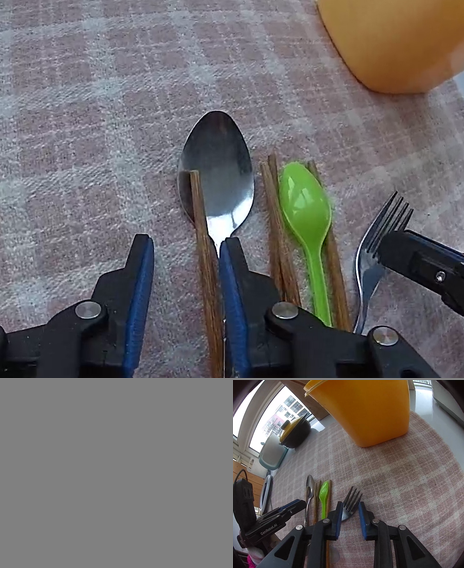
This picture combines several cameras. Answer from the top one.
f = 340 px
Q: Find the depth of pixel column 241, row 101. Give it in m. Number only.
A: 0.166
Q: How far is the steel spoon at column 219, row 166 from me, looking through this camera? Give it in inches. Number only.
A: 5.7
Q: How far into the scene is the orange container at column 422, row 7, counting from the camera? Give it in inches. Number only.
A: 5.7
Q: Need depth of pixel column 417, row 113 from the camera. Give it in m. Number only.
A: 0.237
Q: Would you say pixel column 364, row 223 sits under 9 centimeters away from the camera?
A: no
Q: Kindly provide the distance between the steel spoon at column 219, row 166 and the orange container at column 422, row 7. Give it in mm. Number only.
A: 144
